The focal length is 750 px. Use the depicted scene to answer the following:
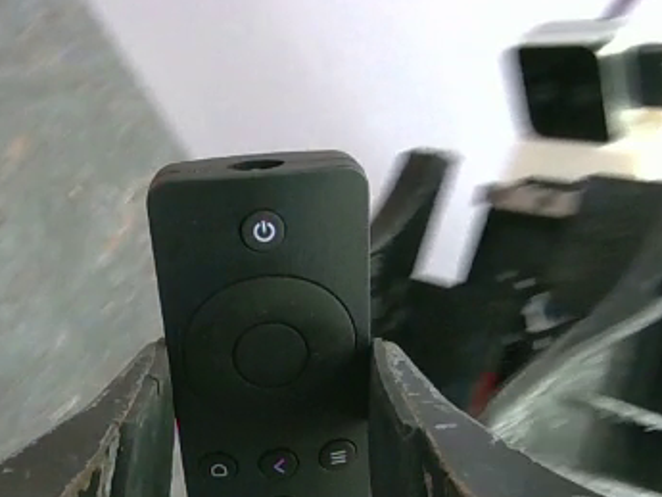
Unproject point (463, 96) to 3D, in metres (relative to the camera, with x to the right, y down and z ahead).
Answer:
(0.132, -0.152, 0.769)

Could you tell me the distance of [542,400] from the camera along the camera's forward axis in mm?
197

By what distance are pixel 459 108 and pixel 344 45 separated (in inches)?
5.37

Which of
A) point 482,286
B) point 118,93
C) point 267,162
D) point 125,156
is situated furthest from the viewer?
point 118,93

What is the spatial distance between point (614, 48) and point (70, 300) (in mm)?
377

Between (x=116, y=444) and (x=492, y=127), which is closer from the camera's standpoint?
(x=116, y=444)

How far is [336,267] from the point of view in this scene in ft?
0.437

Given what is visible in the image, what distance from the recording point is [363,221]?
132mm

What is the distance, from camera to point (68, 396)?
0.452 metres

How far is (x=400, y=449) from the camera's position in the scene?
97 mm

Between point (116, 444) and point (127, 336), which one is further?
point (127, 336)

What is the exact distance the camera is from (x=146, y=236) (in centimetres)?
64.1

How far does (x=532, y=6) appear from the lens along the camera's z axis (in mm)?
743

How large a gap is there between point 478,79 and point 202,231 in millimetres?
678

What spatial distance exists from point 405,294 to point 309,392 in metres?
0.165

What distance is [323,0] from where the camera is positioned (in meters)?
0.789

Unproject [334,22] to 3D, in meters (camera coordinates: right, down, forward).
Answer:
(0.003, -0.235, 0.789)

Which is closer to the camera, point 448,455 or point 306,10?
point 448,455

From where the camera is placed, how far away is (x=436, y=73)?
0.772 m

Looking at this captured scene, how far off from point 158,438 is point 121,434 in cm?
1.4

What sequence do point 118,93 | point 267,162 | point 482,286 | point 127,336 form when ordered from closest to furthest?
point 267,162 < point 482,286 < point 127,336 < point 118,93

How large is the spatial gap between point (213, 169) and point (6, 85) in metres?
0.530

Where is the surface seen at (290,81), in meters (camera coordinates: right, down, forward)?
(-0.044, -0.178, 0.806)
